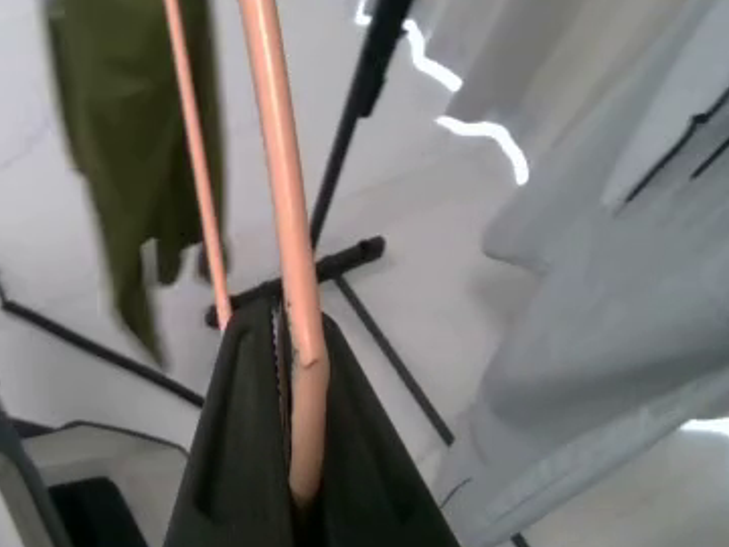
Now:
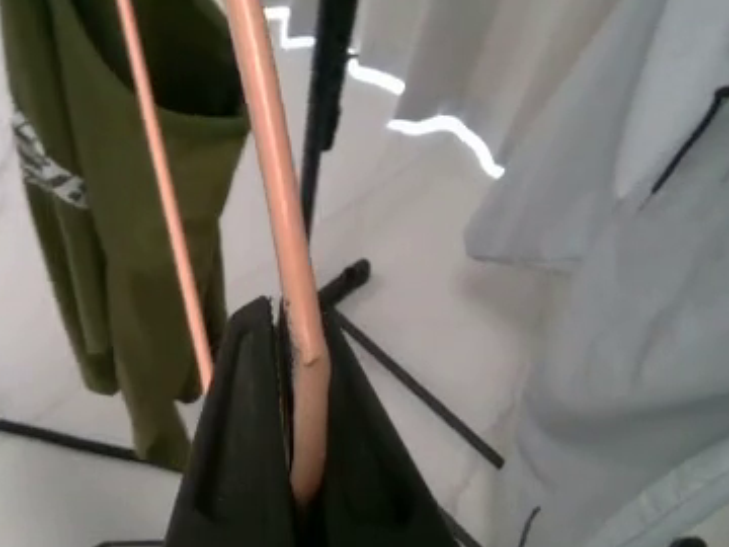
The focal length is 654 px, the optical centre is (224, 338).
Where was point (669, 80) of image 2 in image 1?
[668, 105]
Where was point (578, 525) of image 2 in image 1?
[495, 489]
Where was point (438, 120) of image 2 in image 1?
[486, 126]
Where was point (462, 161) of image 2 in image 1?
[498, 165]
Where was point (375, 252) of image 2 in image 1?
[393, 233]
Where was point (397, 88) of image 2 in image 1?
[454, 85]
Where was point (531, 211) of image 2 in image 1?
[535, 214]
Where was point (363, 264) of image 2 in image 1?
[378, 241]
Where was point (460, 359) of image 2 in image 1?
[446, 349]
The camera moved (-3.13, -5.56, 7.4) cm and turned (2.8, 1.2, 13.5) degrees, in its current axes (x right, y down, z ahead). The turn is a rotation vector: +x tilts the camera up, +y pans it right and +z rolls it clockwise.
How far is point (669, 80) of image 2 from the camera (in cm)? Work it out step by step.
Match in image 1: (668, 105)
Lens distortion: too large to triangulate
Depth ≈ 51.8 cm
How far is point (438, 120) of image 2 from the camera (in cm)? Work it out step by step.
Match in image 1: (486, 126)
Lens distortion: small
Without the rotation = (486, 126) rotated by (-2.8, -1.2, -13.5) degrees = (415, 110)
Parallax in x = 415 - 438 = -23 px
Pixels from centre = 415 - 224 = 191 px
Depth = (focal length · move right - pixels from centre · move ahead) / parallax = (654 · (-3.13) - 191 · 7.4) / (-23) = (-2047.02 - 1413.4) / (-23) = -3460.42 / (-23) = 150.5 cm
